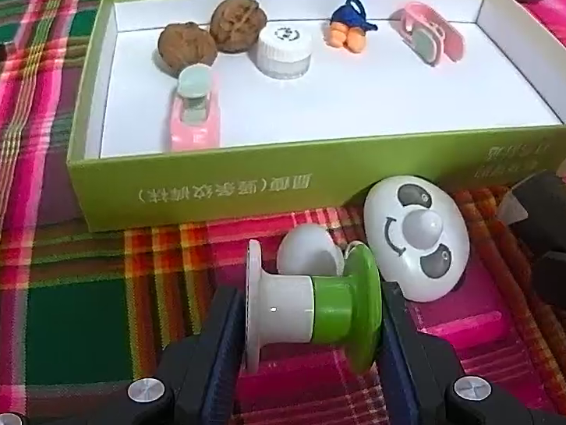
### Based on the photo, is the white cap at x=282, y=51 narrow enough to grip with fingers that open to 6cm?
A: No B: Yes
B

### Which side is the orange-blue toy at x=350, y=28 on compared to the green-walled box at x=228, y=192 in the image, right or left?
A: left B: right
B

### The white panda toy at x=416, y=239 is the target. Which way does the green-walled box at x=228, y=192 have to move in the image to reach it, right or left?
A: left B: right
B

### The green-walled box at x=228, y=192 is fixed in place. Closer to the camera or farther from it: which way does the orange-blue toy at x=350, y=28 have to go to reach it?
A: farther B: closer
B

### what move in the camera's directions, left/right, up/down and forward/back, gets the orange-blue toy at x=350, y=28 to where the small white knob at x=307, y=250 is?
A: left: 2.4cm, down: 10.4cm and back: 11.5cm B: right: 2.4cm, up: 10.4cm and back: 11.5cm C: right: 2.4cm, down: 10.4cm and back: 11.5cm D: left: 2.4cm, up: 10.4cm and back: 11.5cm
A

